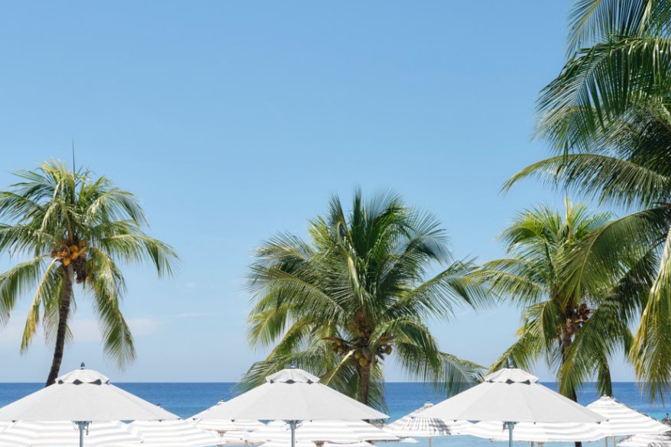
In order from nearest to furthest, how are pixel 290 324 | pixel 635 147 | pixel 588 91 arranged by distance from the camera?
pixel 588 91 < pixel 635 147 < pixel 290 324

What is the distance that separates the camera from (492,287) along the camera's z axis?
2522cm

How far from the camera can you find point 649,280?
19.5m

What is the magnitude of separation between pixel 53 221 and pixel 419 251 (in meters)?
8.35

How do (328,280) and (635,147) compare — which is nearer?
(635,147)

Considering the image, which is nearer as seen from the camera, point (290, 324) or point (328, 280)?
point (328, 280)

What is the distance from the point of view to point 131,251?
1063 inches

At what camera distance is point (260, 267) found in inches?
1014

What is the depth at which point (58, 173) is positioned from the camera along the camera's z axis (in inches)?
1041

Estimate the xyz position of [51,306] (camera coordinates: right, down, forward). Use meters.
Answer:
(-6.67, 1.98, 26.73)

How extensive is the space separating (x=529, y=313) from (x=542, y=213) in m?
2.37

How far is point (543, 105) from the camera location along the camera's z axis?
54.0 feet

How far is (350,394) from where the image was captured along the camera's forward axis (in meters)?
24.8

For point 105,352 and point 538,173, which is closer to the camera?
point 538,173

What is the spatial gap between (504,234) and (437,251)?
1.75 meters

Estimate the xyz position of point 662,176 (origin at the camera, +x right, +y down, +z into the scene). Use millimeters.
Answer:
(5584, -809, 18764)

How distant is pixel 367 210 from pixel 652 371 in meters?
9.96

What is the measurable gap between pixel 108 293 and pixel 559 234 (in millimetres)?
10602

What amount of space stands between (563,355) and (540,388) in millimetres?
6297

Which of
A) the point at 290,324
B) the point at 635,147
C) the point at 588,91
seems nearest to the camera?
the point at 588,91

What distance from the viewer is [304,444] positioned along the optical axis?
62.7 ft

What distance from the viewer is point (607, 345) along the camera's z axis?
66.8 ft

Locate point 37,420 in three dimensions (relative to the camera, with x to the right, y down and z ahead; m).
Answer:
(-4.67, 3.11, 17.75)
